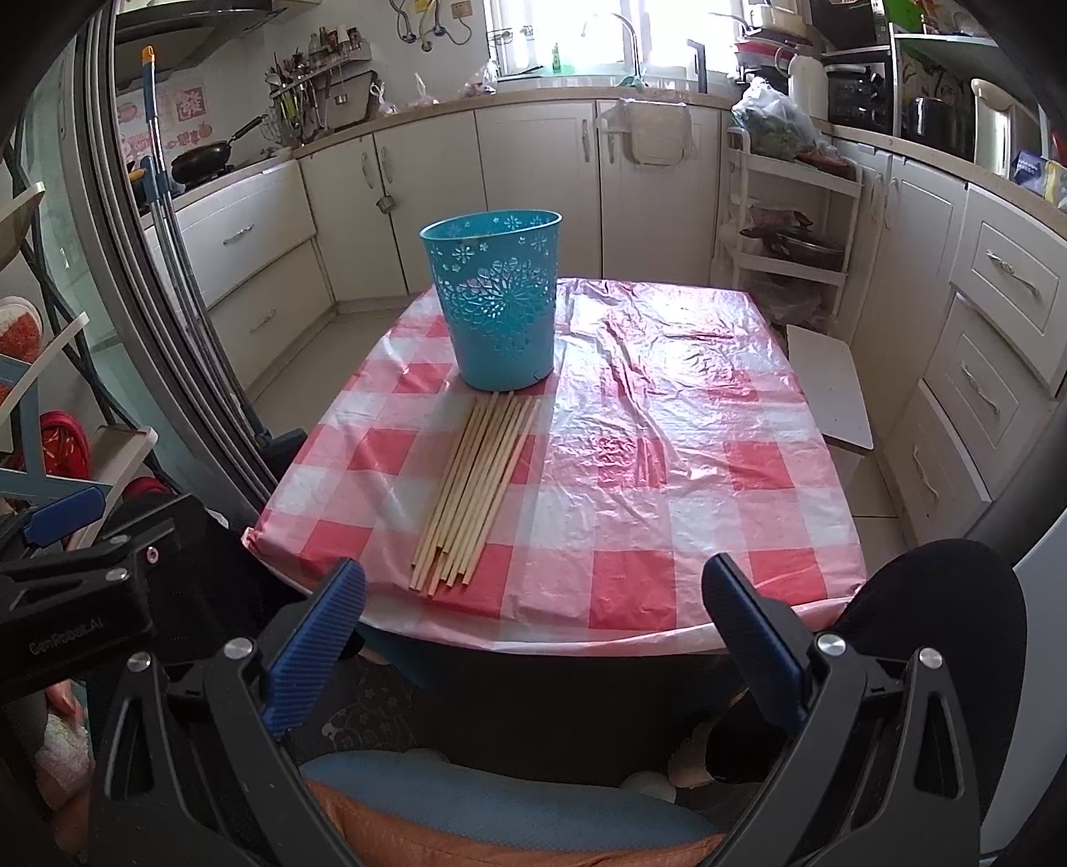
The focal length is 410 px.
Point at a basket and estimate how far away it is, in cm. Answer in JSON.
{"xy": [494, 263], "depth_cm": 30.3}
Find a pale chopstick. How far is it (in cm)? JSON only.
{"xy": [531, 413], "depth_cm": 37.7}
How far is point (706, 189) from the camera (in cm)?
98.2
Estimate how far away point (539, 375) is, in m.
0.405
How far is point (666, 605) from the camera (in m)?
0.234
